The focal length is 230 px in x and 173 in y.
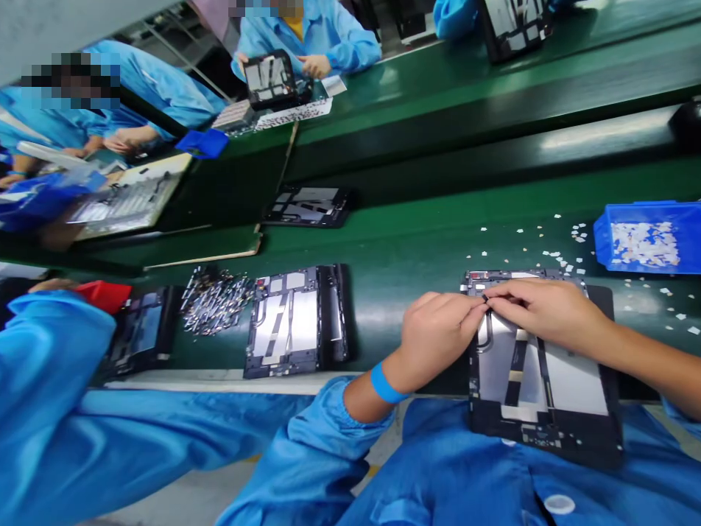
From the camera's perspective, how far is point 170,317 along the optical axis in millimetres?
745

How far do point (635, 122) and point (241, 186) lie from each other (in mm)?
1051

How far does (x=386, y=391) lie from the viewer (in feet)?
0.866

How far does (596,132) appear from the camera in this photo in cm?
37.8

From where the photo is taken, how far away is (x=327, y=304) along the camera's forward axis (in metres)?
0.488

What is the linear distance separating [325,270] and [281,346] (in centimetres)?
19.6

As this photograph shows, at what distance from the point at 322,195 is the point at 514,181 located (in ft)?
1.527

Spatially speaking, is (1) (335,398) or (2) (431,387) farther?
(2) (431,387)

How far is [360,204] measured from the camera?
582 millimetres

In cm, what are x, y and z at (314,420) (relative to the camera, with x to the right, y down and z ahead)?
(-3.9, 25.0, 30.7)

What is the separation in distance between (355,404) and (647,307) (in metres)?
0.444

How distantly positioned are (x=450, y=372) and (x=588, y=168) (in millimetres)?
568

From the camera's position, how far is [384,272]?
48.3 cm

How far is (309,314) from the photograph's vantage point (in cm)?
47.0

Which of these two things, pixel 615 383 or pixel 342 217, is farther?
pixel 342 217

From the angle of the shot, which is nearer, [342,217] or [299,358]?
[299,358]

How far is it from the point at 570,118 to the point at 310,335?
2.673ft

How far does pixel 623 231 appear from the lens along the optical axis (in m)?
0.280

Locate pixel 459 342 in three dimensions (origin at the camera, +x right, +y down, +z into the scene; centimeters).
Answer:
(11.7, 11.5, 23.2)

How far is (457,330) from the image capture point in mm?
229

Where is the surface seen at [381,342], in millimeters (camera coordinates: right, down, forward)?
(58, 190, 427)
